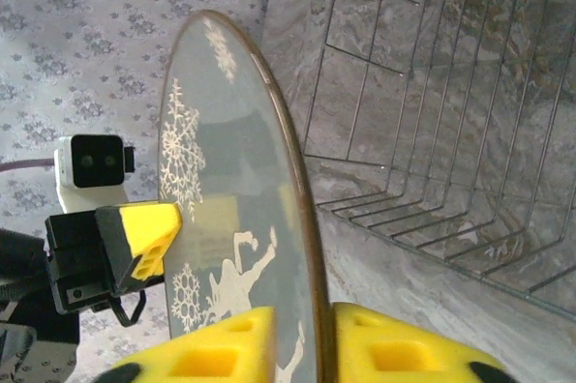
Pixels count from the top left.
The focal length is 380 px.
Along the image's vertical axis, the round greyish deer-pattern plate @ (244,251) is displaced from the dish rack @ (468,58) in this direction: down.
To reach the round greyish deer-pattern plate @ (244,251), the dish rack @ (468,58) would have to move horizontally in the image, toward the left.
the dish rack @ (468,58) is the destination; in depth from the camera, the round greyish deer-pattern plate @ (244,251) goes farther
